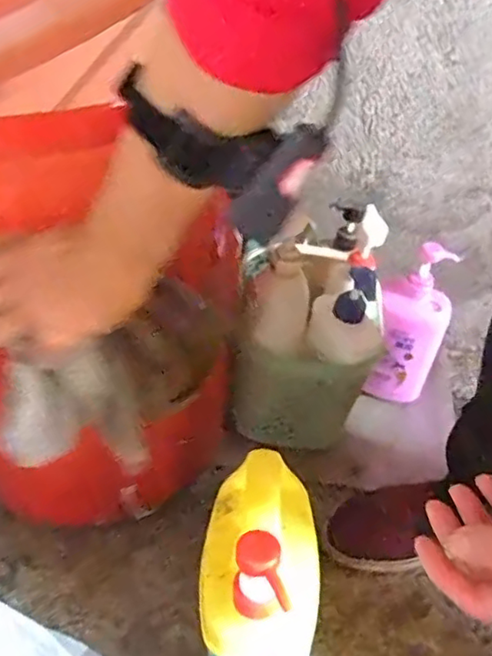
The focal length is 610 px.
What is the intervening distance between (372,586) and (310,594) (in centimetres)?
23.7

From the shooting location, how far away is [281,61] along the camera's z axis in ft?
0.95

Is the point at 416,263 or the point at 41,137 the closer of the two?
the point at 41,137

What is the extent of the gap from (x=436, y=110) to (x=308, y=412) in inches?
16.83

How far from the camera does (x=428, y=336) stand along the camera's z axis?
0.80 m

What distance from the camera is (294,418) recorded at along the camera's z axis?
0.80 m

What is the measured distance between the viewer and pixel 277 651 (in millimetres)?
426

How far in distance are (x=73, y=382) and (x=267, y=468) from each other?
0.17 metres

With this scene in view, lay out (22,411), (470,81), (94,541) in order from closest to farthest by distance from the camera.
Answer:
1. (22,411)
2. (94,541)
3. (470,81)

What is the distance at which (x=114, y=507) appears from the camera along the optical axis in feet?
2.37

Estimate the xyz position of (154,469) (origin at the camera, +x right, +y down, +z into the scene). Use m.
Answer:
(-0.113, 0.175, 0.747)

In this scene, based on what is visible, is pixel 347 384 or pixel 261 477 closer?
pixel 261 477

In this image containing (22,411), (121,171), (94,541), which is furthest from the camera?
(94,541)

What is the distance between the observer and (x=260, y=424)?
0.80 m

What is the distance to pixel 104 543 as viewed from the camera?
2.256 ft

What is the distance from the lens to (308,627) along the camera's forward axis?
439 mm

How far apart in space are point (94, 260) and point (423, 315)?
0.53 meters

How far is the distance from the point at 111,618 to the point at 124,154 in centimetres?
47.5

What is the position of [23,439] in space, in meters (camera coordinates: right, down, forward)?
(-0.172, 0.086, 0.463)

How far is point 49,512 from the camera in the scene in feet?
2.35

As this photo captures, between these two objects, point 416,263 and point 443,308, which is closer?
point 443,308

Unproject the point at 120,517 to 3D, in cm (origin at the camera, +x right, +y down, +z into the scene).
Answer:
(-14.9, 22.5, 71.4)

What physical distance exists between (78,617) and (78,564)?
0.213 ft
